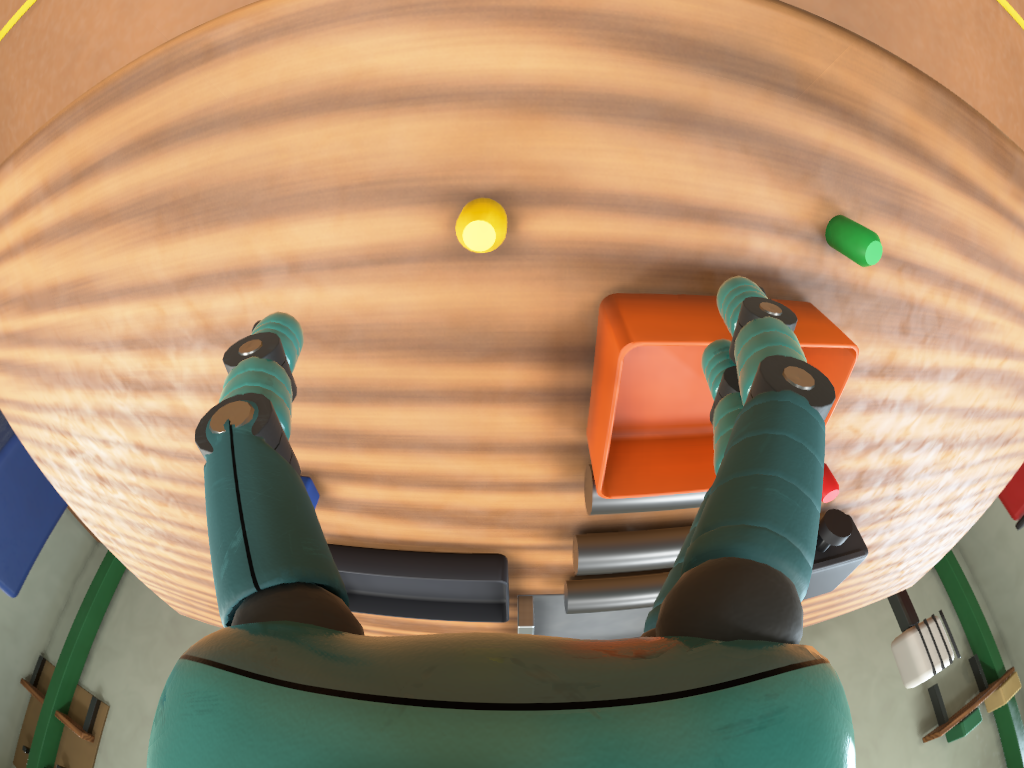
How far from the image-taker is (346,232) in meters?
0.22

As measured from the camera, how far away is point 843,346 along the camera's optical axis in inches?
7.55

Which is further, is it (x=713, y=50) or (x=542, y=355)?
(x=542, y=355)

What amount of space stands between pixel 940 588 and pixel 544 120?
4675 mm

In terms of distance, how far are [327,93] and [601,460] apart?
0.26 m

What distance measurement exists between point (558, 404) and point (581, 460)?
6.2cm

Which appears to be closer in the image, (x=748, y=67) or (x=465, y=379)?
(x=748, y=67)

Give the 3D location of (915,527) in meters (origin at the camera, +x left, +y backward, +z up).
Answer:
(-0.712, -0.470, -0.253)

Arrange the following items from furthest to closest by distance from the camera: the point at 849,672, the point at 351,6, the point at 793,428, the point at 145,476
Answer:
the point at 849,672, the point at 145,476, the point at 351,6, the point at 793,428

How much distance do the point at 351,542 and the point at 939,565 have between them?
15.260 feet

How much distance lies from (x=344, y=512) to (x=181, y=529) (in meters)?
0.31

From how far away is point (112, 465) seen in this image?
1.194 feet

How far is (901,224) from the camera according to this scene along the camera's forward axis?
0.645ft

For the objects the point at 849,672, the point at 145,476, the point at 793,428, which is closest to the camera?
the point at 793,428

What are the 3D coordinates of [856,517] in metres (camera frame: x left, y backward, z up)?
(-0.465, -0.416, -0.180)

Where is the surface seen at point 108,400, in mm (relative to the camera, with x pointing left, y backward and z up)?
(423, -298, -17)

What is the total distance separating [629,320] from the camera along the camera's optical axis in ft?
0.69

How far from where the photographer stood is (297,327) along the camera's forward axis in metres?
0.12

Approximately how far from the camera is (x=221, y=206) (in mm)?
202

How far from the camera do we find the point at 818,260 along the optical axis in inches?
8.72

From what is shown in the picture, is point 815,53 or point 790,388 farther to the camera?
point 815,53

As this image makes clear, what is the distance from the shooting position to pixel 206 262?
0.733ft

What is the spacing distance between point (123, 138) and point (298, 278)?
7.00 inches
